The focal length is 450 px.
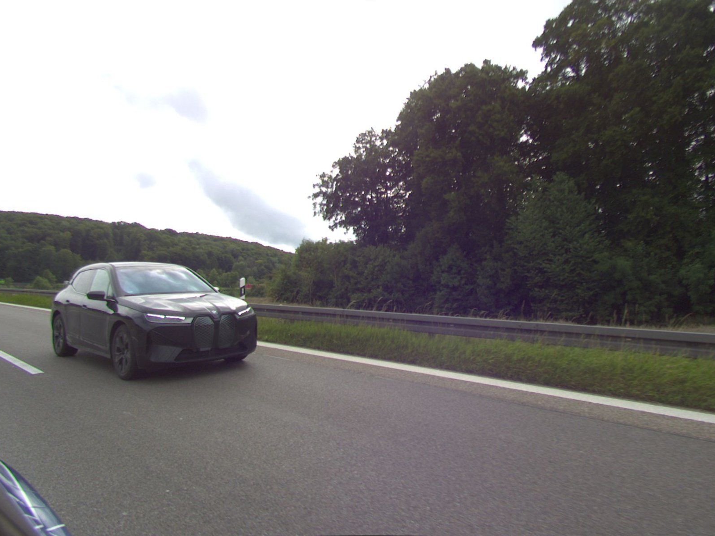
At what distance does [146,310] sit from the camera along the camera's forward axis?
8.32m

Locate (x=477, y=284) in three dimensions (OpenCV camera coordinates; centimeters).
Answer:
(1256, 164, 4601)

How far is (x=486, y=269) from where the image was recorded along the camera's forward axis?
4575cm

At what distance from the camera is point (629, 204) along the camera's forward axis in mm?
39685

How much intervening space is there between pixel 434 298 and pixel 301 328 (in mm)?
40846

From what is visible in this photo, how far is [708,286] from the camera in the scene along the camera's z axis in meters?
32.3

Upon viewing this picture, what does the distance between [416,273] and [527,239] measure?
15473 millimetres

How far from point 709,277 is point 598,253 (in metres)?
7.88

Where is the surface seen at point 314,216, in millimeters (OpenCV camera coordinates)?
(-6589, -7704, 69148)

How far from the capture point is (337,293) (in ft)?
183

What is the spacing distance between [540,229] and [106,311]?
38165 millimetres

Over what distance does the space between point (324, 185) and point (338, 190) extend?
2.44 meters

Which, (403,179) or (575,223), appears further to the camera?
(403,179)

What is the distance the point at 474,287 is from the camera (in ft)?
150

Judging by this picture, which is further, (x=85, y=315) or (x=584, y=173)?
(x=584, y=173)

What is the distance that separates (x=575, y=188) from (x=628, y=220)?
20.6ft

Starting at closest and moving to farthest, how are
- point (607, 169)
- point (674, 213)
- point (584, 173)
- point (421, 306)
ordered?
point (674, 213) → point (607, 169) → point (584, 173) → point (421, 306)

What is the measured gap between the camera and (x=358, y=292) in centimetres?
5433

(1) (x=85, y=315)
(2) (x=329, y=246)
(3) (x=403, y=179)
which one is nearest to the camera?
(1) (x=85, y=315)

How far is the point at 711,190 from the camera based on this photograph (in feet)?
125

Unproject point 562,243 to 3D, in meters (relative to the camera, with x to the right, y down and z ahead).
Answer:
(18.76, -2.20, 40.04)

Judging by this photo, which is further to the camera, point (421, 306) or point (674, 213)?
point (421, 306)

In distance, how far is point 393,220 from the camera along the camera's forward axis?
2591 inches
